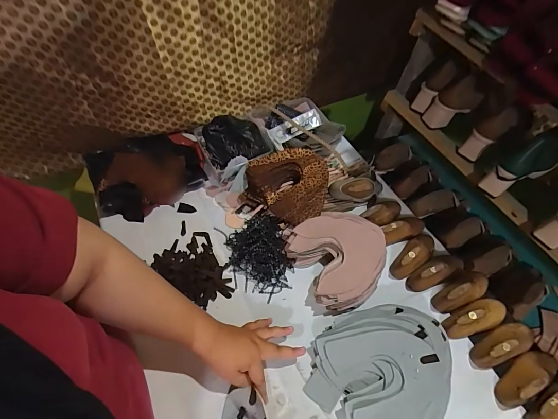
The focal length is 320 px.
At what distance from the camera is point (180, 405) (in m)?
0.499

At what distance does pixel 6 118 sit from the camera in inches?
25.90

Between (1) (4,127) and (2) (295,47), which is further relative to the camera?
(2) (295,47)

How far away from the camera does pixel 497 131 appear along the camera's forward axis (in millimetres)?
721

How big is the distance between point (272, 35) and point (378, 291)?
2.142 ft

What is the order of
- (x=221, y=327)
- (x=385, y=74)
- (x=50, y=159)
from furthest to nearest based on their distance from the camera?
(x=385, y=74)
(x=50, y=159)
(x=221, y=327)

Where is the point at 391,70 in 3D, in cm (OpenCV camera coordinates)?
(37.7, -47.1, 112.6)

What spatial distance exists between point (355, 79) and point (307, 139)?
1.195ft

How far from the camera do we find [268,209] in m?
0.711

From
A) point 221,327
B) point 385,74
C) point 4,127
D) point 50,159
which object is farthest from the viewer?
point 385,74

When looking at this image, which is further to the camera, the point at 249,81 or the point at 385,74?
the point at 385,74

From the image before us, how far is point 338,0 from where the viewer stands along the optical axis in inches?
31.96

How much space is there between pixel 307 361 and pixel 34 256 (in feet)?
1.531

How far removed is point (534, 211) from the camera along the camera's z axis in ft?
3.209

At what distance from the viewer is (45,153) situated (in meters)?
0.778

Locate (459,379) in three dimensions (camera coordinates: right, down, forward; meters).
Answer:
(0.323, 0.308, 0.592)

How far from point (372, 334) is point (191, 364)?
319 millimetres

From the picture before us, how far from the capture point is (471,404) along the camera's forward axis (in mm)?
570

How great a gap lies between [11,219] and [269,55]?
73.2 cm

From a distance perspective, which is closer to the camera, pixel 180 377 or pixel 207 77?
pixel 180 377

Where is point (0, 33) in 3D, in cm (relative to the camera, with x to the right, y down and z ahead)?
(-50.4, -31.8, 53.6)

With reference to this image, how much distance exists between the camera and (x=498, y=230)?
100.1 centimetres

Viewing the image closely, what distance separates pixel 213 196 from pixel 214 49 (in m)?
0.348
